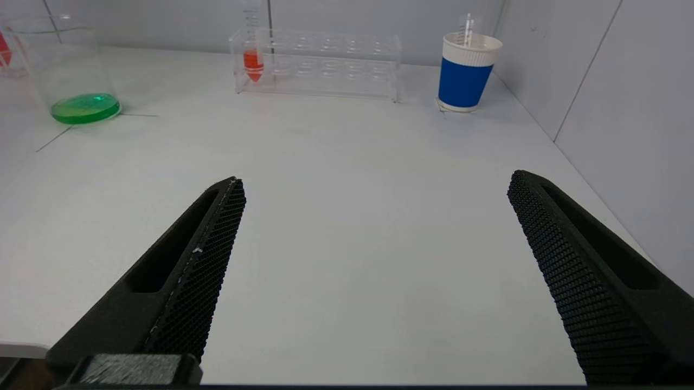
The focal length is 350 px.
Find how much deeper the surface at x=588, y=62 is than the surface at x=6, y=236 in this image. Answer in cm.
11.4
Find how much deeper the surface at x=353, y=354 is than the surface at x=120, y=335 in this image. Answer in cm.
15.2
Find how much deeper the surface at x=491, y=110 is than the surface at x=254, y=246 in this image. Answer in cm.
23.2
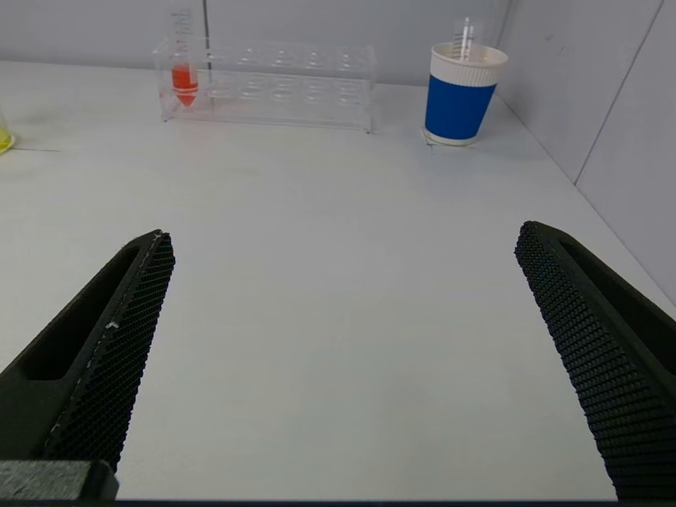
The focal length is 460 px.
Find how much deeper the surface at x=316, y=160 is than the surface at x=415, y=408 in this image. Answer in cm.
21.3
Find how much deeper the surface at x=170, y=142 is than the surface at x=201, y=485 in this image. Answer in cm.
26.2
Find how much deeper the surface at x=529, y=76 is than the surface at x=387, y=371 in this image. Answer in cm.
31.0
